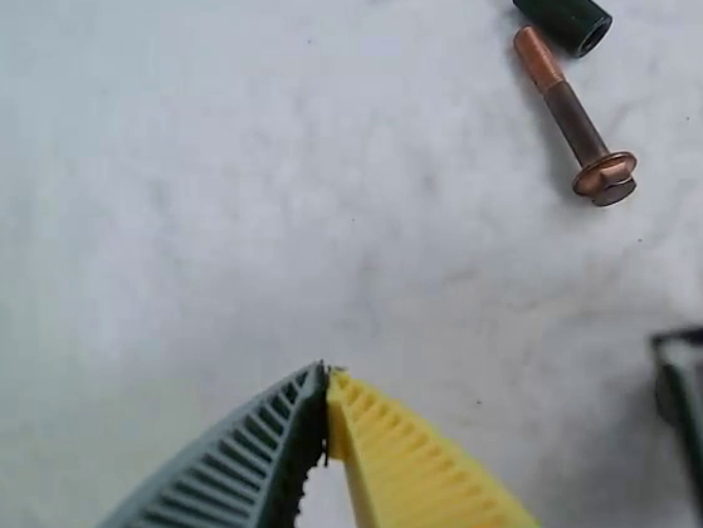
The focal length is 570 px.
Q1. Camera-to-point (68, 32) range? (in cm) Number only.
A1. 20.7

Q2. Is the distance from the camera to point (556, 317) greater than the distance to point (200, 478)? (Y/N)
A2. Y.

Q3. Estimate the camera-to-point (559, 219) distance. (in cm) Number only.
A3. 17.2

